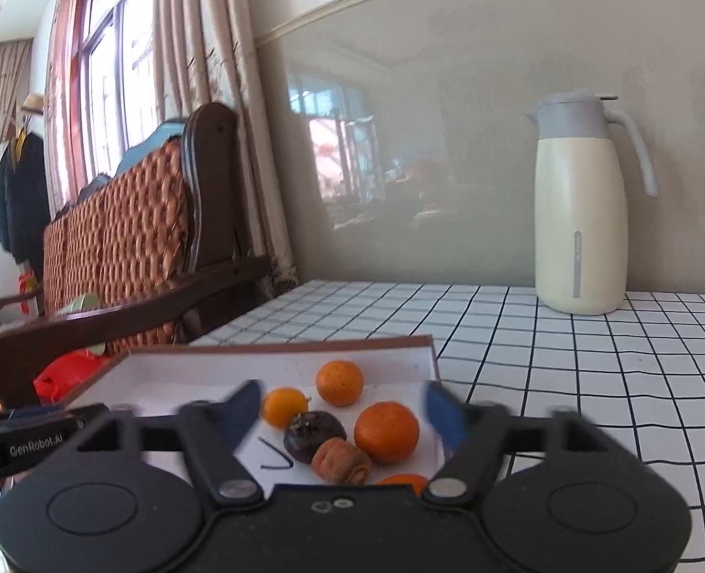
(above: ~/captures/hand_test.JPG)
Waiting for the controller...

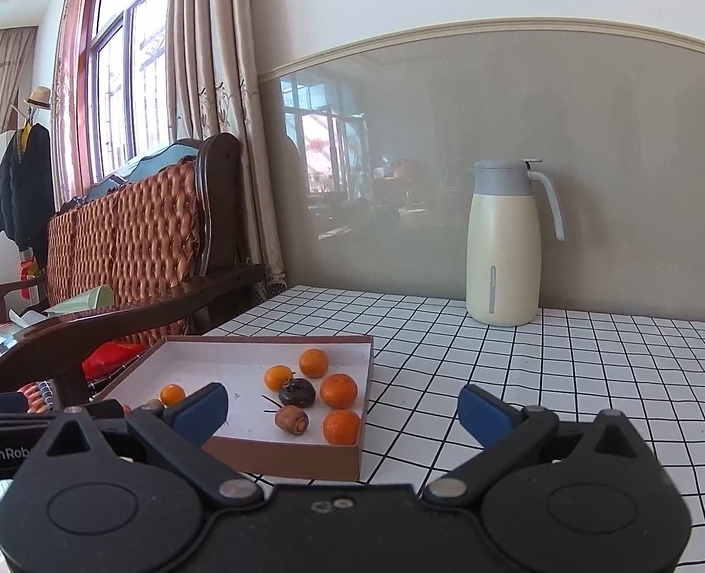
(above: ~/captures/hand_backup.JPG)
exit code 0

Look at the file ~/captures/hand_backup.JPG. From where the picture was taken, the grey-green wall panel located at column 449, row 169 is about 656 mm away.
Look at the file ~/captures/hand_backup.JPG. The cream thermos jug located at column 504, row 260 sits 523 mm from the camera.
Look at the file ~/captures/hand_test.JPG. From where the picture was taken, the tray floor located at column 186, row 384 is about 338 mm away.
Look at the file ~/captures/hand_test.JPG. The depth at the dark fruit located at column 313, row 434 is 218 mm.
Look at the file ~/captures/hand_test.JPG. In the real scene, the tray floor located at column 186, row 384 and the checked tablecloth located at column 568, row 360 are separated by 388 mm, point to point.
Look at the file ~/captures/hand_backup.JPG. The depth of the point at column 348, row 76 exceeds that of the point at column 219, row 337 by 183 mm.
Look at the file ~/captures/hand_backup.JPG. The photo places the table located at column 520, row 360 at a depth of 451 mm.
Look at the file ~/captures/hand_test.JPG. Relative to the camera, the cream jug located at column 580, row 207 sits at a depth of 343 mm.
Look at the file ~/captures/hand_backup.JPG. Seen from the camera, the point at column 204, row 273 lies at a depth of 761 mm.
